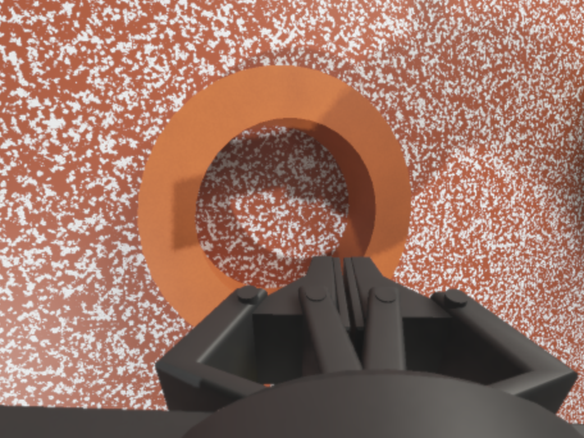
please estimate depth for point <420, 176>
7.0 inches
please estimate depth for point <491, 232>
7.9 inches
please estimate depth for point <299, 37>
5.7 inches
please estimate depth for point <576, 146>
8.5 inches
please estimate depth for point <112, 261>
5.2 inches
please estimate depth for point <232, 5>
5.3 inches
